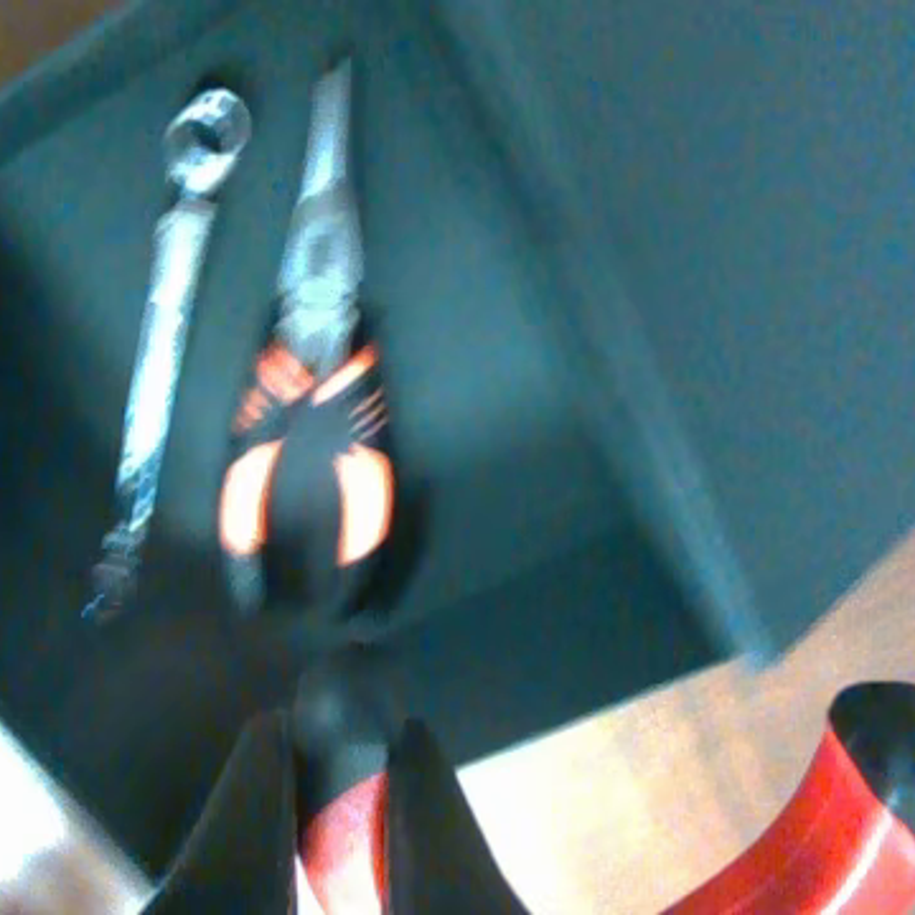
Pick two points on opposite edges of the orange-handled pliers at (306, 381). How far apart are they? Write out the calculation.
True size ~ 15.2 cm
Edges: (306, 148), (306, 608)
Apparent size = 608 - 148 = 460 px
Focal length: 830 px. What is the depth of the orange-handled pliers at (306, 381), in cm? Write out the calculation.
Distance = focal length * true size / apparent size = 830 * 15.2 / 460 = 27.4 cm
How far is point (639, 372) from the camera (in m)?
0.176
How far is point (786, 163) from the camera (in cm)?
17.8
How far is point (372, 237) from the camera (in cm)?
24.1
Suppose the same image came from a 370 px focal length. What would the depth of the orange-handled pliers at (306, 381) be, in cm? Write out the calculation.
Distance = focal length * true size / apparent size = 370 * 15.2 / 460 = 12.2 cm
